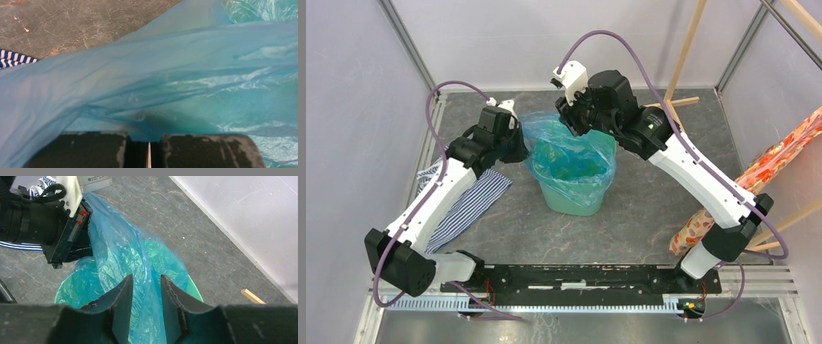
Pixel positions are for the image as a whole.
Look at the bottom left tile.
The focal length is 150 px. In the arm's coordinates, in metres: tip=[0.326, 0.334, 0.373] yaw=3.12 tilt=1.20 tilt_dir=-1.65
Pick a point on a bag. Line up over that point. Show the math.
Bag: at (119, 256)
Spot straight below the gripper: (140, 285)
Offset right in the picture ≈ -0.030 m
Offset up in the picture ≈ 0.036 m
Picture right, in the arm's axes = (cos(yaw), sin(yaw)) = (cos(3.12), sin(3.12)) = (-1.000, 0.022)
Picture up, in the arm's axes = (-sin(yaw), cos(yaw)) = (-0.022, -1.000)
Move = offset right × picture right + offset up × picture up = -0.030 × (-1.000, 0.022) + 0.036 × (-0.022, -1.000) = (0.029, -0.037) m
New position = tip + move = (0.326, 0.334) + (0.029, -0.037) = (0.355, 0.297) m
Distance to move = √(0.029² + (-0.037)²) = 0.047 m
Lined up already (within 0.02 m)? 0.047 ≥ 0.02, so no
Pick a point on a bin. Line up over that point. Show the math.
Bin: at (194, 288)
Spot straight below the gripper: (140, 285)
Offset right in the picture ≈ 0.097 m
Offset up in the picture ≈ 0.003 m
Picture right, in the arm's axes = (cos(yaw), sin(yaw)) = (cos(3.12), sin(3.12)) = (-1.000, 0.022)
Picture up, in the arm's axes = (-sin(yaw), cos(yaw)) = (-0.022, -1.000)
Move = offset right × picture right + offset up × picture up = 0.097 × (-1.000, 0.022) + 0.003 × (-0.022, -1.000) = (-0.097, -0.001) m
New position = tip + move = (0.326, 0.334) + (-0.097, -0.001) = (0.229, 0.333) m
Distance to move = √((-0.097)² + (-0.001)²) = 0.097 m
Lined up already (within 0.02 m)? 0.097 ≥ 0.02, so no
